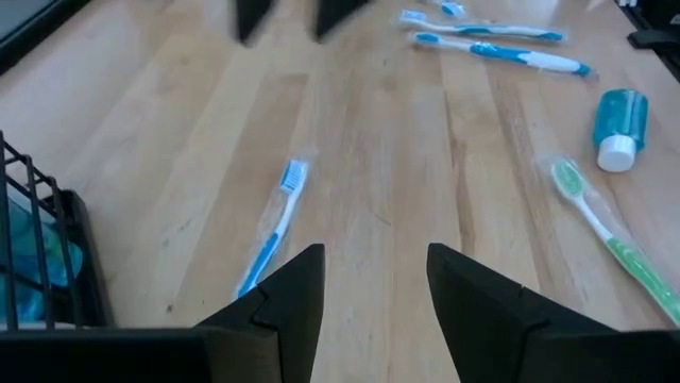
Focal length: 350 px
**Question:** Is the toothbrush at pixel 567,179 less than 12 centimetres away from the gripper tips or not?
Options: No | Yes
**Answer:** No

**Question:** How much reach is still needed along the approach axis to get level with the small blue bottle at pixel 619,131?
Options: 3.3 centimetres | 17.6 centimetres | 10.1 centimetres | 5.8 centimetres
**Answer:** 17.6 centimetres

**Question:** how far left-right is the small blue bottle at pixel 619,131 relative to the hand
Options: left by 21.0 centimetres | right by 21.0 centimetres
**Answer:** right by 21.0 centimetres

